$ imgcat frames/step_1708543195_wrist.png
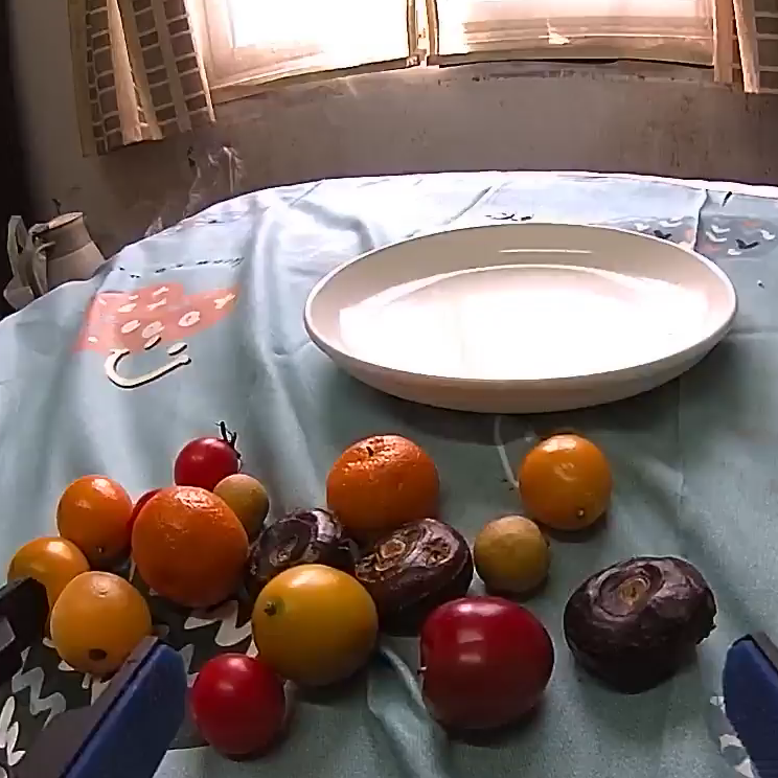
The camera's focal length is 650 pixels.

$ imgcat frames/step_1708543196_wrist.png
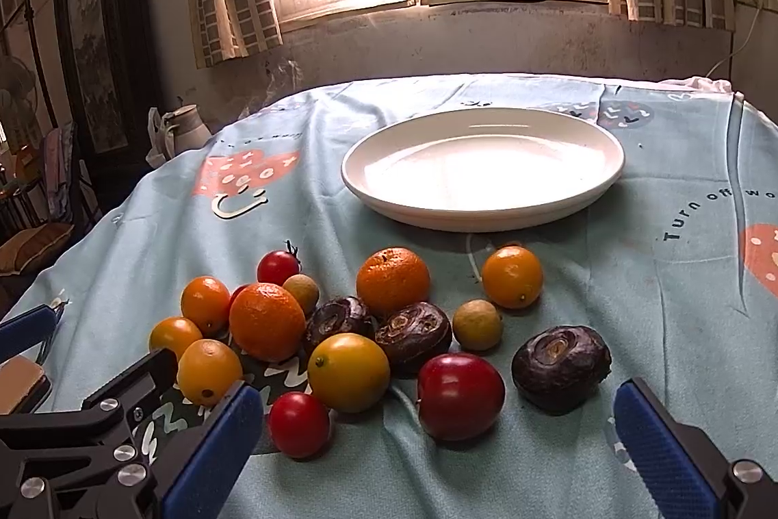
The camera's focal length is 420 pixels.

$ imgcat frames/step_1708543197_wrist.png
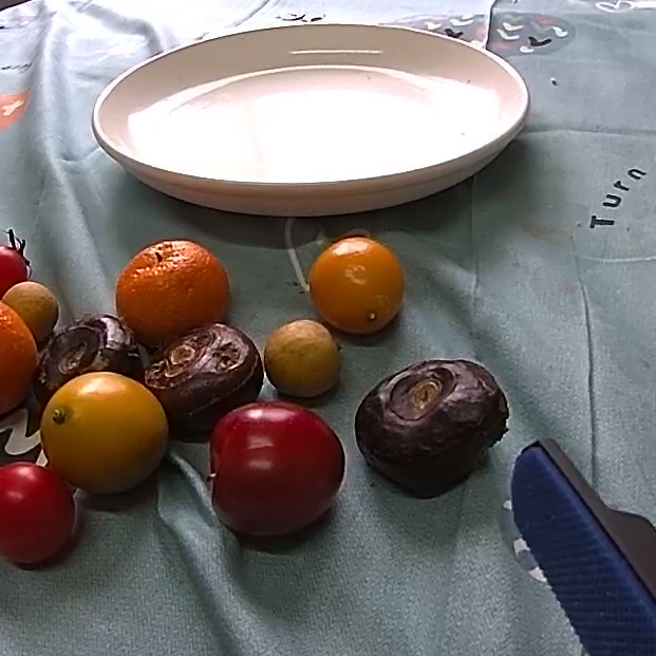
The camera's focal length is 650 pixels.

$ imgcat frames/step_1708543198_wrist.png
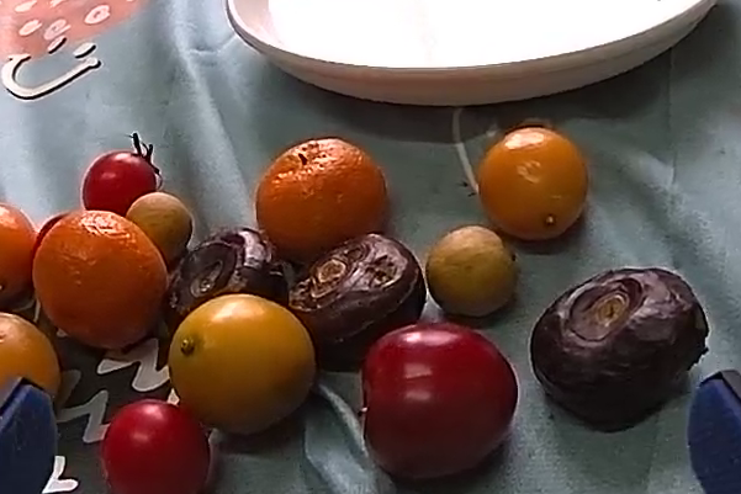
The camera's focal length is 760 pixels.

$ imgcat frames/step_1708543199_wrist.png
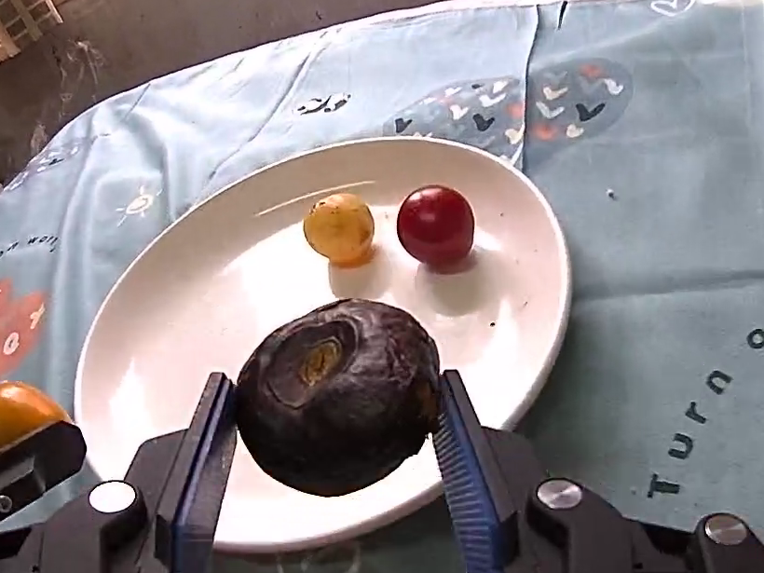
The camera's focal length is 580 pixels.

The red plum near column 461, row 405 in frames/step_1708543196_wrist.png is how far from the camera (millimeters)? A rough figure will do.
166 mm

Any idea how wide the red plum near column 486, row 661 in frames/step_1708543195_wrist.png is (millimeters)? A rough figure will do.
36 mm

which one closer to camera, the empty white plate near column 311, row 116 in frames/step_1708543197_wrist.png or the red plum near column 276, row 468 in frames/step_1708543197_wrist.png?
the red plum

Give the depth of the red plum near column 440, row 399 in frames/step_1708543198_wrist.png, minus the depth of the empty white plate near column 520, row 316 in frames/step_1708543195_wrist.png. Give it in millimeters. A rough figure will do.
-224 mm

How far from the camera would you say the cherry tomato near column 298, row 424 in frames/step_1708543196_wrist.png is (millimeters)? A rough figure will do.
171 mm

